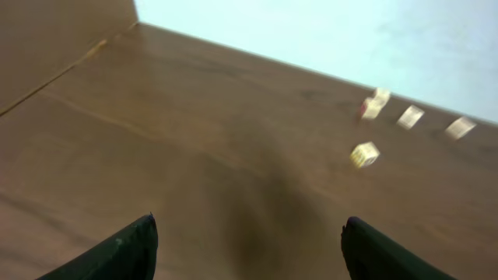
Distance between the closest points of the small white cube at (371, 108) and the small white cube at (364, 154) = 4.0 inches
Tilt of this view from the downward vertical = 39 deg
